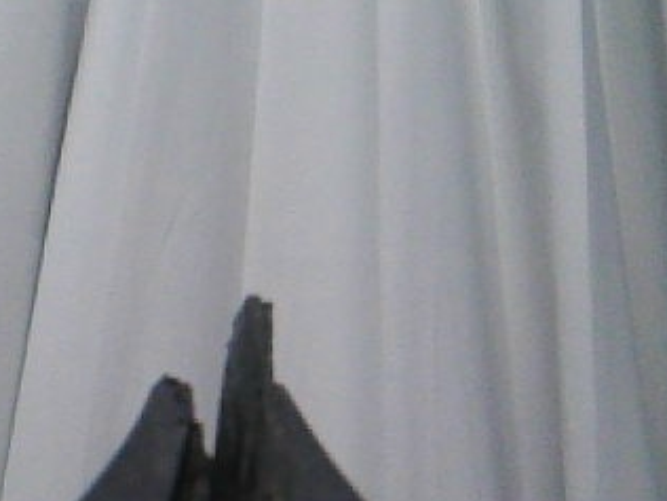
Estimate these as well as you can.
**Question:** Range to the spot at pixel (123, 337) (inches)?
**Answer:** about 32.8 inches

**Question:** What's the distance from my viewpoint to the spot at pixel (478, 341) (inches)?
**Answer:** about 33.1 inches

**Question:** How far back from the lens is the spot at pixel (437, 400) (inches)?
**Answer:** about 32.4 inches

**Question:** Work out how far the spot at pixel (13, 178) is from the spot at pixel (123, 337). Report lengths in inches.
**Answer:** about 6.5 inches

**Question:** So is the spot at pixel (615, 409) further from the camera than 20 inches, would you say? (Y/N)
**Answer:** Y

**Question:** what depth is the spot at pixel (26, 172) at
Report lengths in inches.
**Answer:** about 33.9 inches

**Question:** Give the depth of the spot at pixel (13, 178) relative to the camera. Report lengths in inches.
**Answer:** about 33.6 inches

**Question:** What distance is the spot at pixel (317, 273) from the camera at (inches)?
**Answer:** about 33.0 inches

